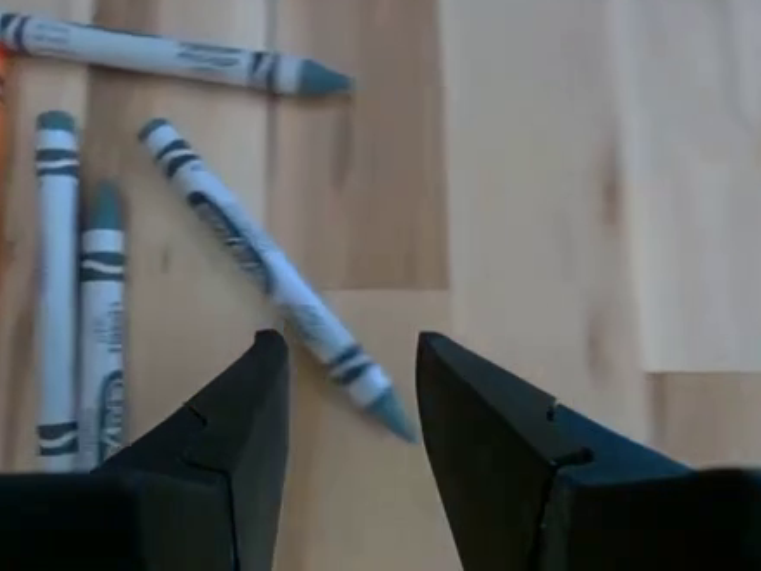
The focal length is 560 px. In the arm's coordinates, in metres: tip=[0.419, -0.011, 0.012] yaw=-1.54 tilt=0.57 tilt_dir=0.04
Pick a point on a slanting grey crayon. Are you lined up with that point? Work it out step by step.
Slanting grey crayon: at (263, 269)
Where the gripper would land: (355, 357)
Gap right in the picture: about -0.020 m
Gap up in the picture: about 0.020 m
Picture right, in the arm's axes = (cos(yaw), sin(yaw)) = (cos(-1.54), sin(-1.54)) = (0.031, -1.000)
Picture up, in the arm's axes = (-sin(yaw), cos(yaw)) = (1.000, 0.031)
Move = gap right * picture right + gap up * picture up = -0.020 * (0.031, -1.000) + 0.020 * (1.000, 0.031) = (0.019, 0.021) m
Target = tip + move = (0.419, -0.011) + (0.019, 0.021) = (0.438, 0.010) m
Distance to move = sqrt(0.019^2 + 0.021^2) = 0.028 m
Lined up (within 0.02 m)? 0.028 >= 0.02, so no
